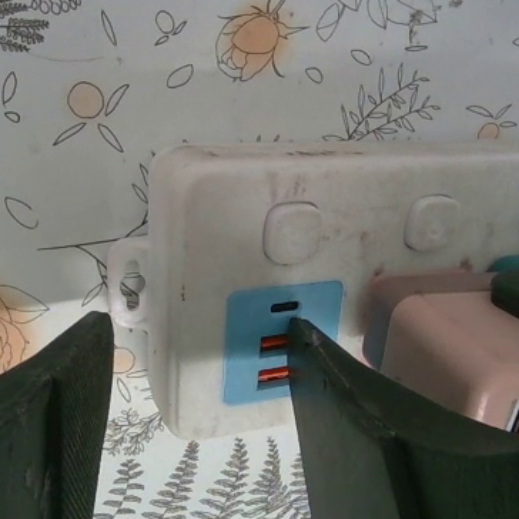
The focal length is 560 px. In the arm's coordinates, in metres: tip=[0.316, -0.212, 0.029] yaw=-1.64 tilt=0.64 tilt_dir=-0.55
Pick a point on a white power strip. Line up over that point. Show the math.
White power strip: pixel (412, 220)
Spot straight below the gripper: (197, 326)
Gap right in the image ≈ 0.057 m
Gap up in the image ≈ 0.027 m
Image right, in the arm's axes = (cos(yaw), sin(yaw)) = (cos(-1.64), sin(-1.64)) = (-0.069, -0.998)
Image up, in the arm's axes = (-sin(yaw), cos(yaw)) = (0.998, -0.069)
Move = gap right × image right + gap up × image up = 0.057 × (-0.069, -0.998) + 0.027 × (0.998, -0.069) = (0.023, -0.059) m
Target = tip + move = (0.316, -0.212) + (0.023, -0.059) = (0.339, -0.271) m
Distance to move = √(0.023² + (-0.059)²) = 0.063 m
Lined up already (within 0.02 m)? 0.063 ≥ 0.02, so no
